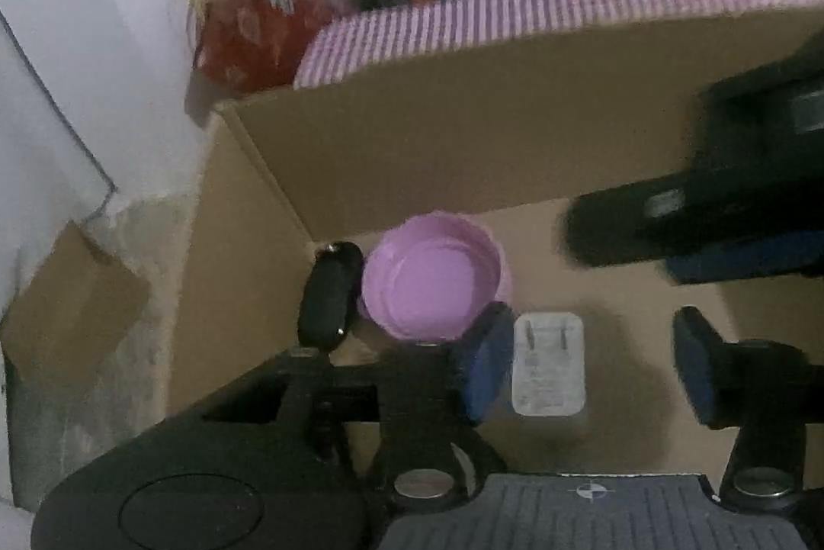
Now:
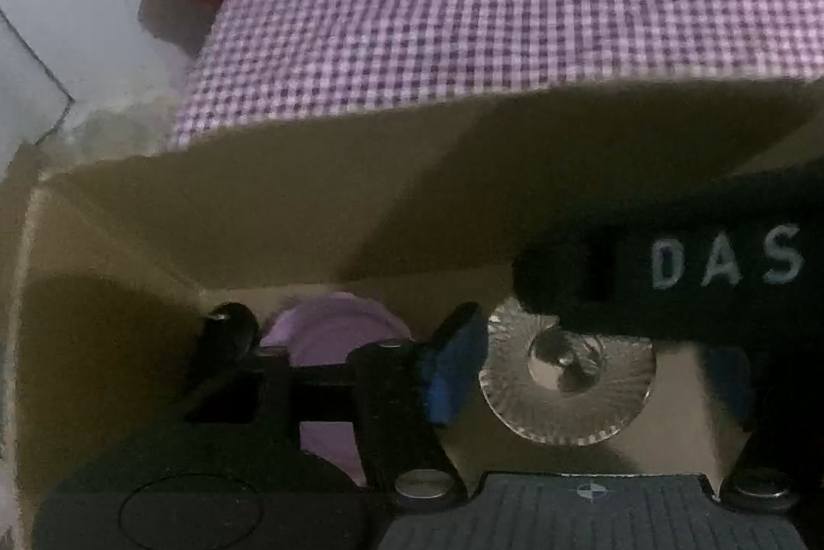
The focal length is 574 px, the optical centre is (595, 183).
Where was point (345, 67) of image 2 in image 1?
hidden
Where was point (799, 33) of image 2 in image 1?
hidden
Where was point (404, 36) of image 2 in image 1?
hidden
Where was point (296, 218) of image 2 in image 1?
[405, 151]
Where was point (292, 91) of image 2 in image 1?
hidden
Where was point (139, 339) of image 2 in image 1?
[268, 248]
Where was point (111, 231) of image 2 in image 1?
[256, 161]
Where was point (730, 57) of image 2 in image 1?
hidden
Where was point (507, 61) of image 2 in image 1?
hidden
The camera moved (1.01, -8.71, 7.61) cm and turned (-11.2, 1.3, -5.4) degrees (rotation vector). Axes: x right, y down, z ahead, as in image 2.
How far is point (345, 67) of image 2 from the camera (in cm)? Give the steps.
Same point in image 1: hidden, so can't triangulate
Estimated depth ≈ 27.3 cm
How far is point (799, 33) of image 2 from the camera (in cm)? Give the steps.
Same point in image 1: hidden, so can't triangulate
Estimated depth ≈ 29.7 cm
